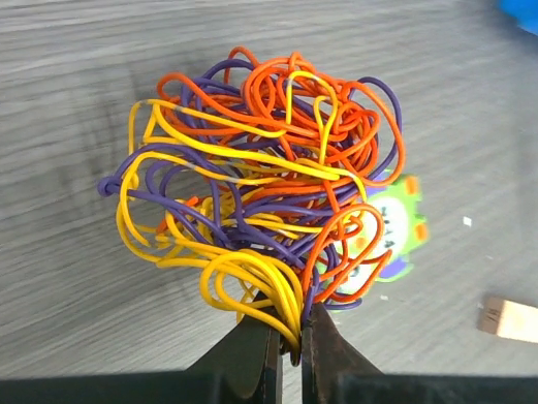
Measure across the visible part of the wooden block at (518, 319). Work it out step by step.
Real span: about 2.4 cm
Endpoints: (513, 339), (522, 305)
Span in pixels = sqrt((522 - 513)^2 + (339 - 305)^2) = 35 px
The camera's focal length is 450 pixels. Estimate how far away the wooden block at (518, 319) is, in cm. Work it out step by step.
Distance from the camera = focal length * real span / span in pixels = 450 * 2.4 / 35 = 30.9 cm
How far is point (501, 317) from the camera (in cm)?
29.3
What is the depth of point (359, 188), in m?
0.131
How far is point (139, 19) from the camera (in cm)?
15.4
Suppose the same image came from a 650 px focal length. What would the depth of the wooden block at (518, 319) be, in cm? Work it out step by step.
Distance from the camera = focal length * real span / span in pixels = 650 * 2.4 / 35 = 44.6 cm
